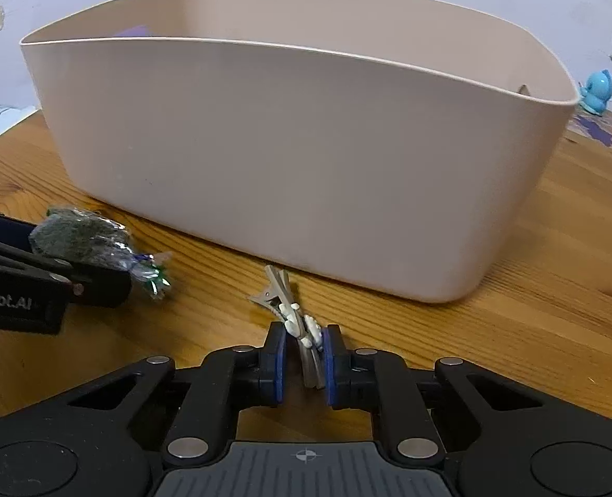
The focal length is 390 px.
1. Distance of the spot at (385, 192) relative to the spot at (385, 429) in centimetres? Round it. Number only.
9
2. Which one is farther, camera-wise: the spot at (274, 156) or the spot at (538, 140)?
spot at (274, 156)
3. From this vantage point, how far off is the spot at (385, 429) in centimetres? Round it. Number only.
6
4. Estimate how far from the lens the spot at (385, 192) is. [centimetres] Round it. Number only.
14
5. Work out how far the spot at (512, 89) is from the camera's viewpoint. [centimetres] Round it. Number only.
22
